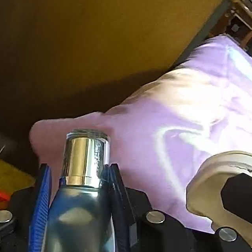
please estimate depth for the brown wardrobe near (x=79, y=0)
It's about 40.2cm away.
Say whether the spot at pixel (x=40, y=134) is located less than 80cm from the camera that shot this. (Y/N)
Y
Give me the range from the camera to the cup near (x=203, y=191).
I'd say 11.2cm.
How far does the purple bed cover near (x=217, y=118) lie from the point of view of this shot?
Approximately 38.2cm.
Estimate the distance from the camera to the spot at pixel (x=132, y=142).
Depth: 26.2cm.
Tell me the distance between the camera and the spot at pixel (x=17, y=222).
That's 7.7cm.
